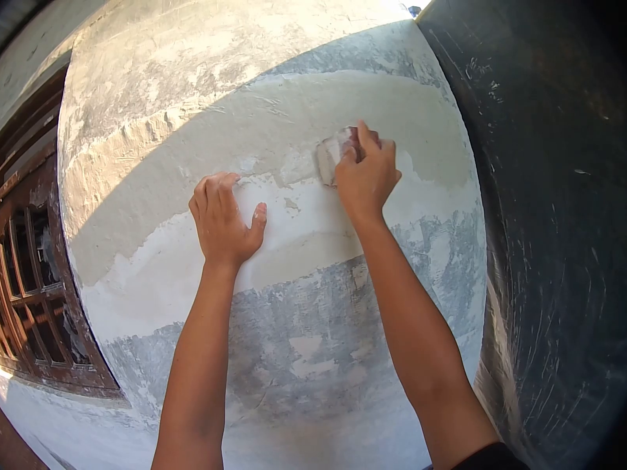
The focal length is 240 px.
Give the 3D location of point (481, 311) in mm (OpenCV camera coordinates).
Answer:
(422, 184, 469)

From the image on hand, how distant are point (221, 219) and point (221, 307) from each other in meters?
0.118

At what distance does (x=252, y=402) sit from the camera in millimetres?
381

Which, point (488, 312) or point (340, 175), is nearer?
point (340, 175)

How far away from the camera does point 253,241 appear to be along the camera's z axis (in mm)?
318

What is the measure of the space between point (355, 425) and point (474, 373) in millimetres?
371

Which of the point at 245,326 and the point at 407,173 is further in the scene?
the point at 407,173

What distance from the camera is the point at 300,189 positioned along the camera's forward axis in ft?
1.233

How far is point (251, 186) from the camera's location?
35.9 cm

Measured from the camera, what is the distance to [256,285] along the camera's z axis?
0.373 metres

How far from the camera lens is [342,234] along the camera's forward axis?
391 mm

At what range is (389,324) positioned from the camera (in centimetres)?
26.2

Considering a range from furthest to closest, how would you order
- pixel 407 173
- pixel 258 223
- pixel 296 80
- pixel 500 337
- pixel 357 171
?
pixel 500 337 → pixel 407 173 → pixel 296 80 → pixel 258 223 → pixel 357 171

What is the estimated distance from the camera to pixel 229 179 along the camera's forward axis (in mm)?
293

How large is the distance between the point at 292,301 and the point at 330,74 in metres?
0.408

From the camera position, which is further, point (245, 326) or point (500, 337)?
point (500, 337)

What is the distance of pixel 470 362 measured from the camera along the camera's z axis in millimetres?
472

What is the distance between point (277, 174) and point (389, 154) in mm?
174

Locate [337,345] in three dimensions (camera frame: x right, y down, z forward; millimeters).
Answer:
(47, 199, 403)

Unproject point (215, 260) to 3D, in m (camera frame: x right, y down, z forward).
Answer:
(-0.136, 0.035, 0.314)

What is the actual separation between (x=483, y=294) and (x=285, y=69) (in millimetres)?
644

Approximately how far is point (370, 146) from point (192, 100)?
0.989 ft

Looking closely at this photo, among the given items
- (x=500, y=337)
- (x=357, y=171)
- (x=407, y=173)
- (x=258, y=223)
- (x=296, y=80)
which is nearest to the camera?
(x=357, y=171)
